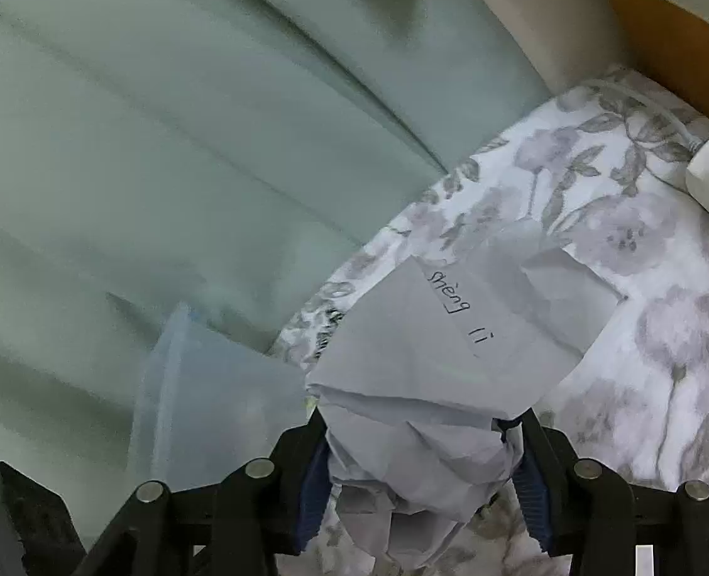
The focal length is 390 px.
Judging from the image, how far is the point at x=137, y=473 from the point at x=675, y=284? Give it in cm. 55.4 centimeters.
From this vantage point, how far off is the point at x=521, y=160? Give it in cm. 29.5 centimeters.
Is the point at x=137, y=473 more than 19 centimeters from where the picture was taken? Yes.
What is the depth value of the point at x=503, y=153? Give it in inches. 12.4 inches.
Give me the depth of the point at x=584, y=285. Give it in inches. 3.7 inches.
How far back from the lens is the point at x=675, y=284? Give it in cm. 16.0 centimeters.
